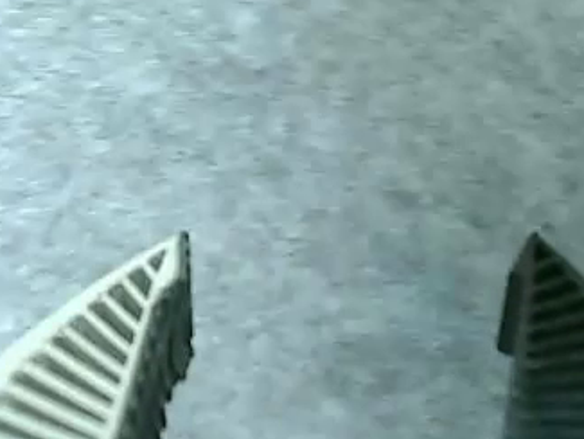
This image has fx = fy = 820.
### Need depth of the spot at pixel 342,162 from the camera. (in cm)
18.7 centimetres.

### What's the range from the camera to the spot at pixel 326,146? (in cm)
18.7 centimetres.

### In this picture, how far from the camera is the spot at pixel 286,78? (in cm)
18.6 centimetres.

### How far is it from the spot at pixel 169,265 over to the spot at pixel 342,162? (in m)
0.077 metres.

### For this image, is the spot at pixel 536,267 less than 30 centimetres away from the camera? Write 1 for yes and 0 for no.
1

